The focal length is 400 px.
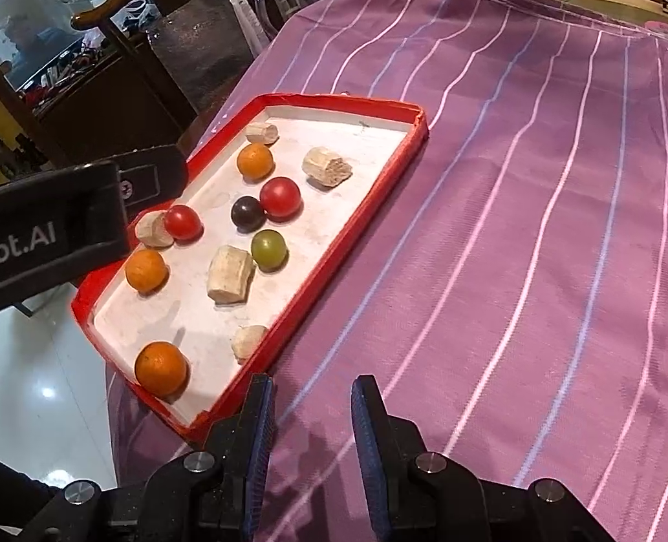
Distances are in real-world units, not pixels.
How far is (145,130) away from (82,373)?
100.4 centimetres

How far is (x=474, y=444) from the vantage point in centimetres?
17.7

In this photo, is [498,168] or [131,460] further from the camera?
[498,168]

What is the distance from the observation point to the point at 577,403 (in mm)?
170

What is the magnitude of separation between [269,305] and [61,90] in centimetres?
116.2

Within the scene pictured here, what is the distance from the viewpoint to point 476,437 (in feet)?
0.587

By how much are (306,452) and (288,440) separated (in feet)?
0.044

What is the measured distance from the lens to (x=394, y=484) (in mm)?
73

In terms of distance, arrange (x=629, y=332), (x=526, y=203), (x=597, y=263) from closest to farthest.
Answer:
1. (x=629, y=332)
2. (x=597, y=263)
3. (x=526, y=203)

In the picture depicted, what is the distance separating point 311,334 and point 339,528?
4.62 inches

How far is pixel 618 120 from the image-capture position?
0.891ft

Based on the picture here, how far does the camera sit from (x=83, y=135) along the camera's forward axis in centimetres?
99.6

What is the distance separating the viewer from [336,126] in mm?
369

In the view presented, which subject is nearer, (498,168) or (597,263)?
(597,263)

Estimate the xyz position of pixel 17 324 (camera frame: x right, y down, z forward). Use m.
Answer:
(-1.801, 0.295, 1.721)

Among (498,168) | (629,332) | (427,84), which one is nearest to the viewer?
(629,332)

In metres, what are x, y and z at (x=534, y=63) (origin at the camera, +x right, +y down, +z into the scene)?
(0.221, -0.226, 0.350)

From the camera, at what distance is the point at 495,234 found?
24.6 cm

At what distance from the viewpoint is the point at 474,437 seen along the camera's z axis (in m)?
0.179

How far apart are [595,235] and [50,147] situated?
131.6 centimetres

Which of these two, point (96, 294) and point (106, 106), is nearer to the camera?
point (96, 294)

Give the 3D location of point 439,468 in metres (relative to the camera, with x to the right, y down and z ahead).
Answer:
(0.023, 0.041, 0.075)

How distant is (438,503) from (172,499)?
5.2 centimetres
